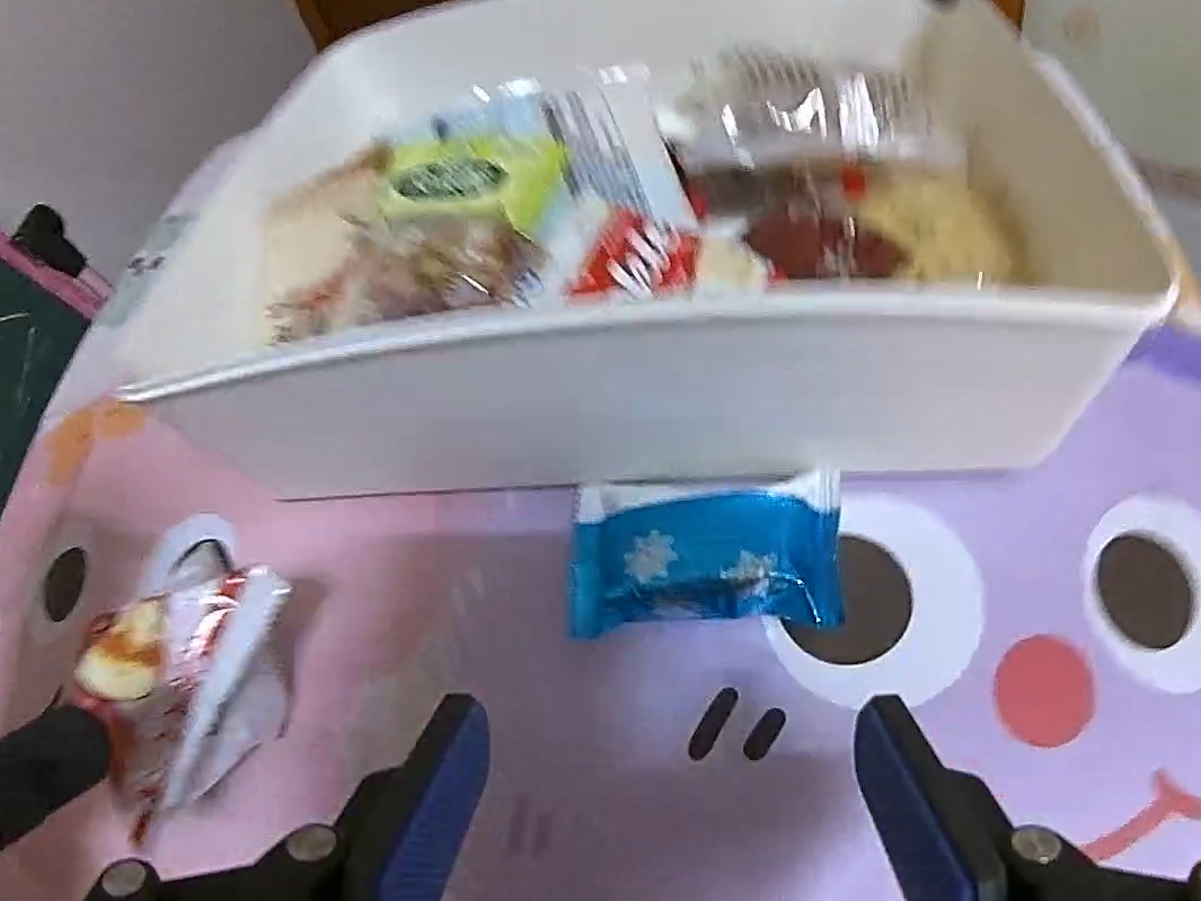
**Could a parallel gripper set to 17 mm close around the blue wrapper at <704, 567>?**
Nope

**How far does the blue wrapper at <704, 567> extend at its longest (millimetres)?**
About 77 mm, I think.

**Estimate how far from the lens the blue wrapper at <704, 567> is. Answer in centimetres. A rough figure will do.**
The camera is 18 cm from the blue wrapper at <704, 567>.

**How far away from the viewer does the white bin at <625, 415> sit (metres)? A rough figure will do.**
About 0.18 m.

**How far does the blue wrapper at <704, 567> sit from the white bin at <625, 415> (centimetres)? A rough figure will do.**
roughly 4 cm

